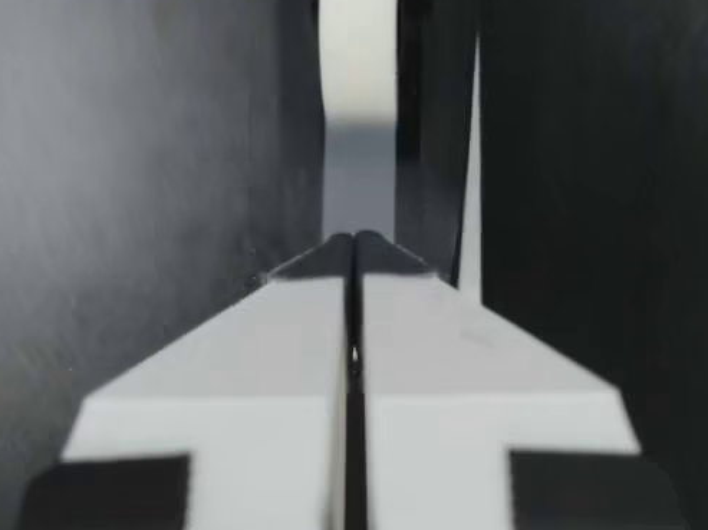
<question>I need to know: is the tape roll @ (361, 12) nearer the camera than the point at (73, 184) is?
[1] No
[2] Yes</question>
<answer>[2] Yes</answer>
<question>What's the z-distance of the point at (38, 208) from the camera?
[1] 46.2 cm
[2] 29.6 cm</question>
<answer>[2] 29.6 cm</answer>
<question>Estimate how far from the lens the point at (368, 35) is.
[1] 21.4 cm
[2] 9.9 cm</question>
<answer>[1] 21.4 cm</answer>
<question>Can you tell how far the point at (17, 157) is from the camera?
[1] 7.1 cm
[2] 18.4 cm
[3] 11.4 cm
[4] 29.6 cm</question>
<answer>[4] 29.6 cm</answer>
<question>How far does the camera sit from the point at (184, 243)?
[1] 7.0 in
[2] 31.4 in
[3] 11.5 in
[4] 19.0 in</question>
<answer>[3] 11.5 in</answer>
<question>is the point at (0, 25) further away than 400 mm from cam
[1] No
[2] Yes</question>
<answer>[1] No</answer>
